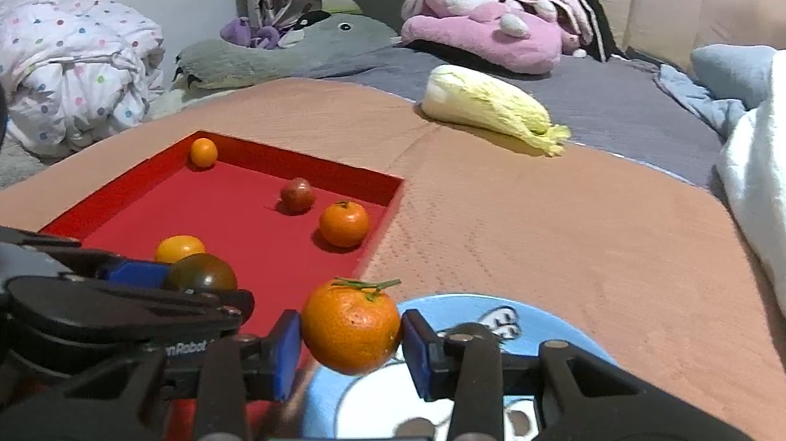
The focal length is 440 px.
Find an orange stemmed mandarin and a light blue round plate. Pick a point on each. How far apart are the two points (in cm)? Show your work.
Orange stemmed mandarin: pixel (351, 326), depth ~ 13.8 cm
Light blue round plate: pixel (565, 328), depth ~ 26.7 cm
Difference across the image ~ 15.4 cm
Depth difference = 26.7 - 13.8 = 12.9 cm
Straight-line distance = sqrt(difference across the image**2 + depth difference**2) = sqrt(15.4**2 + 12.9**2) = 20.1 cm
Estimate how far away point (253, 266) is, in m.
0.34
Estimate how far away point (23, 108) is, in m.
0.70
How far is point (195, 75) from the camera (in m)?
1.02
